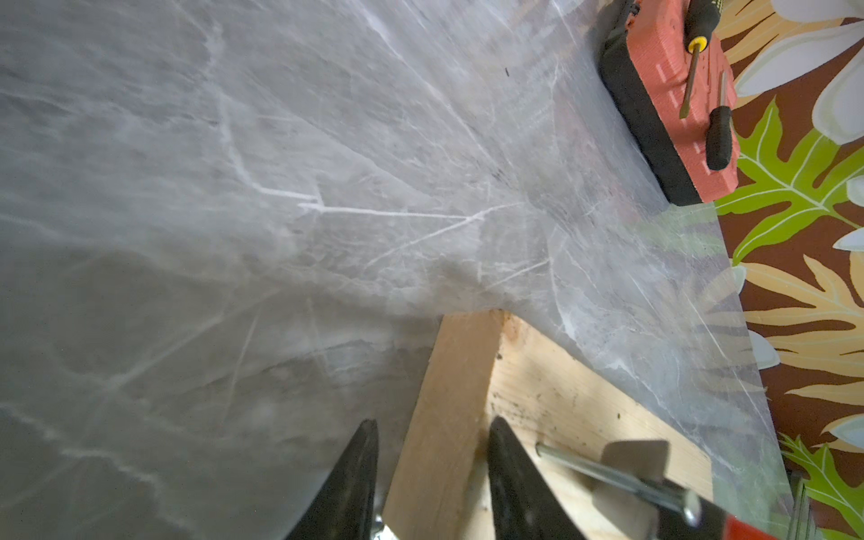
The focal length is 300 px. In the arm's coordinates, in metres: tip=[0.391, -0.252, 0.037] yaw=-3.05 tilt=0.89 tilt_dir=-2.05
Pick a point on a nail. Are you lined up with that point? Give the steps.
Nail: at (584, 470)
Going straight down, the gripper lands at: (386, 419)
Offset right in the picture: about 0.052 m
Offset up in the picture: about -0.013 m
Picture right, in the arm's axes = (cos(yaw), sin(yaw)) = (cos(-3.05), sin(-3.05)) = (-0.996, -0.091)
Picture up, in the arm's axes = (-sin(yaw), cos(yaw)) = (0.091, -0.996)
Move = offset right * picture right + offset up * picture up = 0.052 * (-0.996, -0.091) + (-0.013) * (0.091, -0.996) = (-0.053, 0.008) m
Target = tip + move = (0.391, -0.252) + (-0.053, 0.008) = (0.338, -0.244) m
Length of the move = sqrt((-0.053)^2 + 0.008^2) = 0.054 m
Lined up (within 0.02 m)? 0.054 >= 0.02, so no
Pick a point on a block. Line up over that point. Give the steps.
Block: at (448, 420)
Going straight down, the gripper lands at: (386, 419)
Offset right in the picture: about 0.012 m
Offset up in the picture: about 0.002 m
Picture right, in the arm's axes = (cos(yaw), sin(yaw)) = (cos(-3.05), sin(-3.05)) = (-0.996, -0.091)
Picture up, in the arm's axes = (-sin(yaw), cos(yaw)) = (0.091, -0.996)
Move = offset right * picture right + offset up * picture up = 0.012 * (-0.996, -0.091) + 0.002 * (0.091, -0.996) = (-0.012, -0.003) m
Target = tip + move = (0.391, -0.252) + (-0.012, -0.003) = (0.379, -0.255) m
Length of the move = sqrt((-0.012)^2 + (-0.003)^2) = 0.012 m
Lined up before moving (within 0.02 m)? 0.012 < 0.02, so yes
